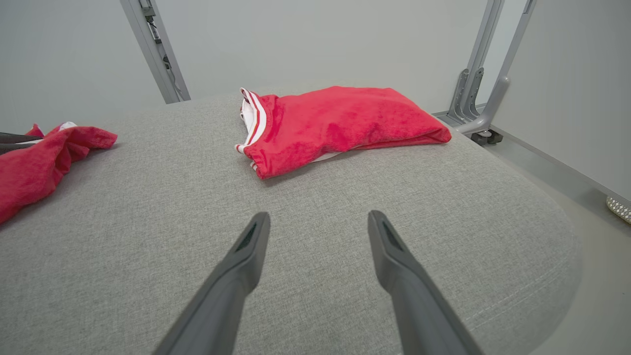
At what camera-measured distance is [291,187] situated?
0.757 ft

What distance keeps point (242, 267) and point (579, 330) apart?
2.280ft

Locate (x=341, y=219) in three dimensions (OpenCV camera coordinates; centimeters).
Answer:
(2.2, 1.9, 20.7)

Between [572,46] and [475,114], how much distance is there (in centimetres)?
43.4

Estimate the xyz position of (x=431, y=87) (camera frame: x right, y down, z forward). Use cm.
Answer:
(44.1, -42.1, 92.1)

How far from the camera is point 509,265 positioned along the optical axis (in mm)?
188

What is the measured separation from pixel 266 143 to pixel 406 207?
0.15m

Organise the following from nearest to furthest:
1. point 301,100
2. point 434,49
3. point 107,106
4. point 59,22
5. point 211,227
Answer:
point 211,227 → point 301,100 → point 59,22 → point 107,106 → point 434,49

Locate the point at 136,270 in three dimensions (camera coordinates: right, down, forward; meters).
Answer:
(-0.130, 0.054, 0.174)

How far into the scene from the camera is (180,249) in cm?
18.6

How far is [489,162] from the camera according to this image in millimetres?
278

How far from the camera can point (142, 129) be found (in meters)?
0.33

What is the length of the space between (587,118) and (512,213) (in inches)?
27.73

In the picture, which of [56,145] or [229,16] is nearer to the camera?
[56,145]

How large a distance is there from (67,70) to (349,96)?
71.1 cm

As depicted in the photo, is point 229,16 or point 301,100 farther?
point 229,16

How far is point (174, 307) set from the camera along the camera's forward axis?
0.16 m

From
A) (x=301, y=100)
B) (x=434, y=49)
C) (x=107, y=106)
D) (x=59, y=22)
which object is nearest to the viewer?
(x=301, y=100)

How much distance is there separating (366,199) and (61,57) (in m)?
0.79

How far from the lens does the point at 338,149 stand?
0.820 feet

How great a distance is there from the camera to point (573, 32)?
1.931 feet

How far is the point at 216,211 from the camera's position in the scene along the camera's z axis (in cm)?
20.9

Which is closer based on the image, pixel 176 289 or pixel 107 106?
pixel 176 289
